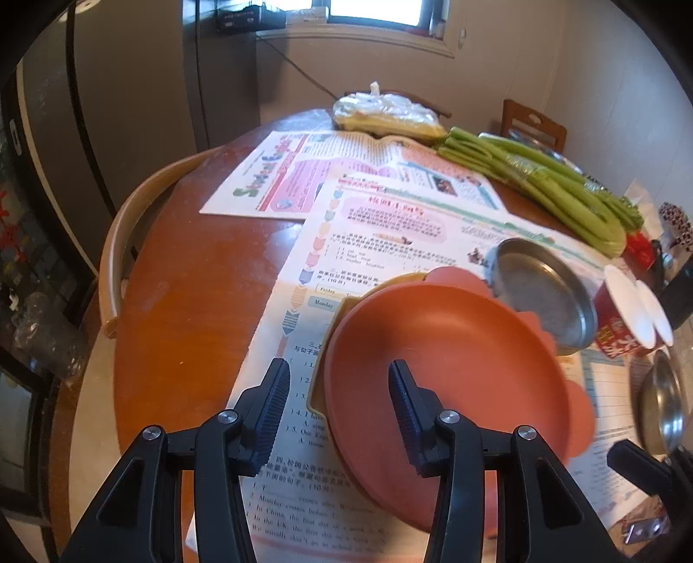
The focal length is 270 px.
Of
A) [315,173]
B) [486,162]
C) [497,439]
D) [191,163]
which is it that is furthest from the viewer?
[191,163]

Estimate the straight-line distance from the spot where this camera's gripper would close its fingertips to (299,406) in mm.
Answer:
41

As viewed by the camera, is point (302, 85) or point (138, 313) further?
point (302, 85)

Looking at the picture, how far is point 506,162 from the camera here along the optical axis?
13.41 inches

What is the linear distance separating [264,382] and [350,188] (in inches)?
9.55

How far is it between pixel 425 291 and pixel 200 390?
6.15 inches

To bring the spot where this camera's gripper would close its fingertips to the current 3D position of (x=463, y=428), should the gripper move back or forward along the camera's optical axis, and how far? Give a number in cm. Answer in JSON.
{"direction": "back", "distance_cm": 5.9}

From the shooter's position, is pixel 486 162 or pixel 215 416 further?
pixel 486 162

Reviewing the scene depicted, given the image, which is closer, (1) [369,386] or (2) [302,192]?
(1) [369,386]

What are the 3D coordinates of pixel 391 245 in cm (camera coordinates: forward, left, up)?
(23.4, -4.4, 4.5)

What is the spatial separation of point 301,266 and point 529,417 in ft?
0.638

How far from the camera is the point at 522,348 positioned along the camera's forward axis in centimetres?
14.0

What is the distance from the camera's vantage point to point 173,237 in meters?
0.224

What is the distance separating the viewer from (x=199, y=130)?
0.580m

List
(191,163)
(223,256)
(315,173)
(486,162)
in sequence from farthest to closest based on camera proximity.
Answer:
(191,163) > (486,162) > (315,173) > (223,256)

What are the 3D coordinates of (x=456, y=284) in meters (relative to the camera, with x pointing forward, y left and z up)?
(0.172, -0.078, 0.008)

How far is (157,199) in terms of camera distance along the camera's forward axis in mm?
375

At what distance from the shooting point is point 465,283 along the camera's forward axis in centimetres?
17.4

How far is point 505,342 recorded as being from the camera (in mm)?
148

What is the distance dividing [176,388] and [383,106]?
512mm

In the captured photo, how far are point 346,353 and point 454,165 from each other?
0.395 meters

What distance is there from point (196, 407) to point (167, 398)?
0.023m

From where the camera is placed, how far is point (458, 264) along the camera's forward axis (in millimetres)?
230

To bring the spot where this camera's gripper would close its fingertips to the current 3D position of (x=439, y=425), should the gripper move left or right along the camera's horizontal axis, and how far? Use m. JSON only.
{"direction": "right", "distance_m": 0.032}

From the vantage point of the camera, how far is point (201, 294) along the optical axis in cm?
18.7

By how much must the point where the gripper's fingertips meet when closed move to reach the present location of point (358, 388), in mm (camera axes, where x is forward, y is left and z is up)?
(6, -9, -14)

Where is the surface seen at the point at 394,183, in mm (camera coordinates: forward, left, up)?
(301, -64, 138)
